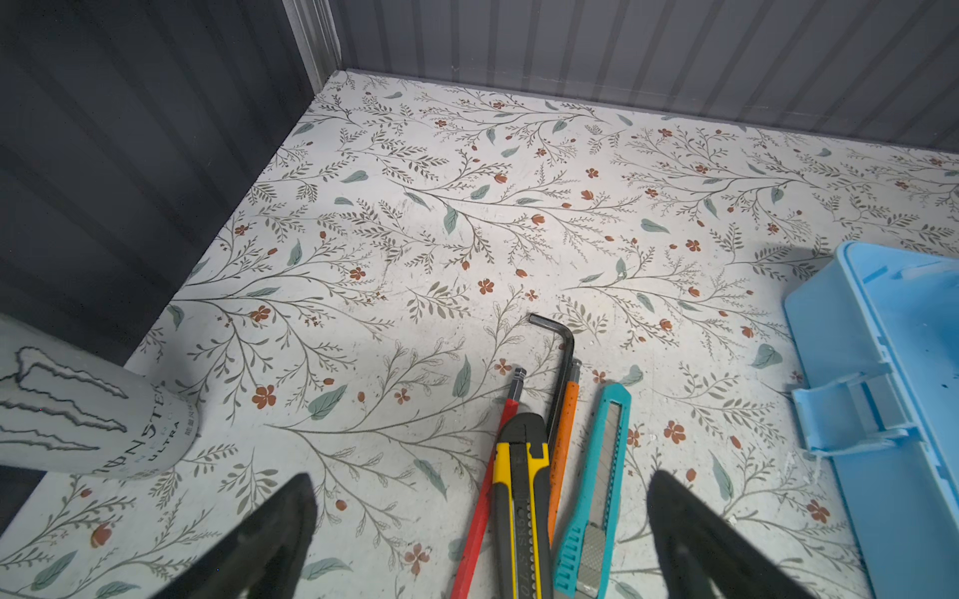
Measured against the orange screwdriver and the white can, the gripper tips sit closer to the orange screwdriver.
